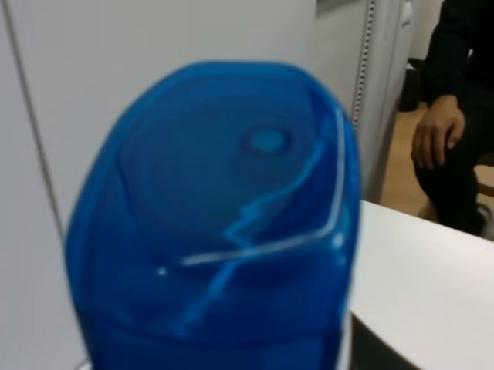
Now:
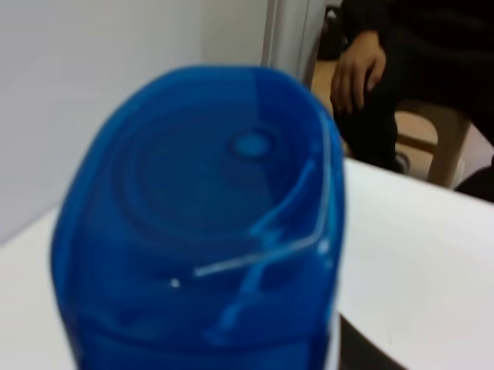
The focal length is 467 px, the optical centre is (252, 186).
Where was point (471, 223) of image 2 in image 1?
out of view
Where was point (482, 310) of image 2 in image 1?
out of view
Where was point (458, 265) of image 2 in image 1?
out of view
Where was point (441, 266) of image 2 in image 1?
out of view
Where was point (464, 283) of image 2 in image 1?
out of view
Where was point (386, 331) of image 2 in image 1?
out of view
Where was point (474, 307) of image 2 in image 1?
out of view
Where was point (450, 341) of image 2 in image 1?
out of view
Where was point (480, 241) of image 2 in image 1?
out of view
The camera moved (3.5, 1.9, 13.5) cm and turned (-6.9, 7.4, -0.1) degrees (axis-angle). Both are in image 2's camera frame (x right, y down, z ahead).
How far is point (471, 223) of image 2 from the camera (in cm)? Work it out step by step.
In image 1: out of view, so can't triangulate
Depth ≈ 41.8 cm
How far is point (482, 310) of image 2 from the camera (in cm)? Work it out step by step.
In image 1: out of view, so can't triangulate
Depth ≈ 34.0 cm
